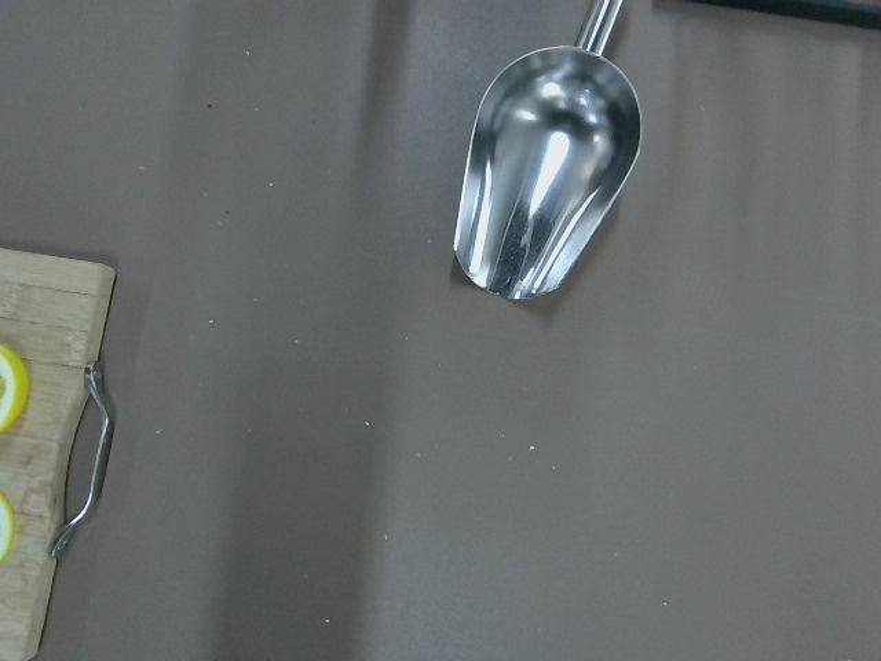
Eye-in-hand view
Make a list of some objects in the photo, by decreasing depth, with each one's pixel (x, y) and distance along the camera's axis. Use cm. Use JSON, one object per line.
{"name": "wooden cutting board", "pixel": [52, 310], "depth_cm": 38.6}
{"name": "metal scoop", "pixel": [555, 141], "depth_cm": 38.4}
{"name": "yellow lemon slice", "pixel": [7, 521], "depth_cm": 36.8}
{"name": "yellow lemon slice", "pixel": [14, 378], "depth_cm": 36.7}

